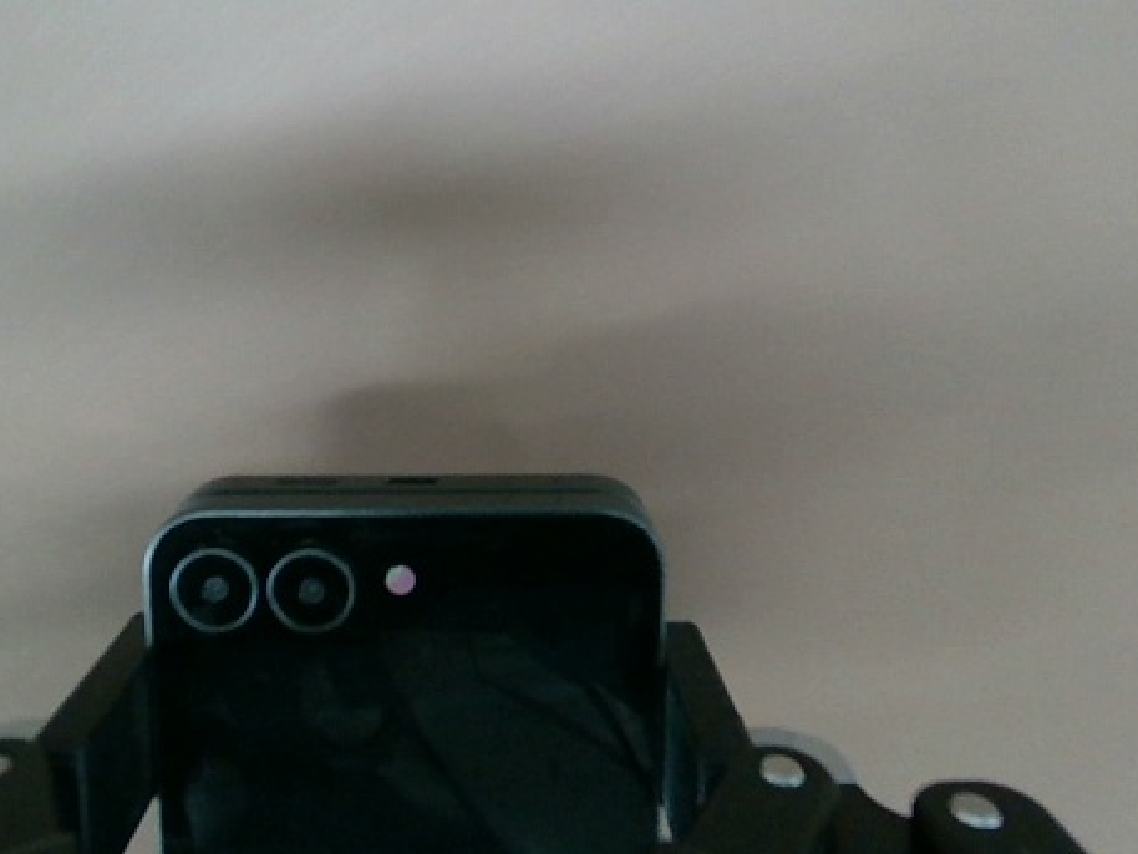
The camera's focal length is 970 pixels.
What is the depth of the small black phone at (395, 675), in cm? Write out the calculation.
True size ~ 7.3 cm
Edges: (155, 675), (661, 675)
Size in pixels = 661 - 155 = 506 px
Depth = focal length * true size / size in pixels = 970 * 7.3 / 506 = 14.0 cm
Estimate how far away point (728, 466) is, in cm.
22.1
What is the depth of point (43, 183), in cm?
19.8
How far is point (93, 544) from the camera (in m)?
0.219
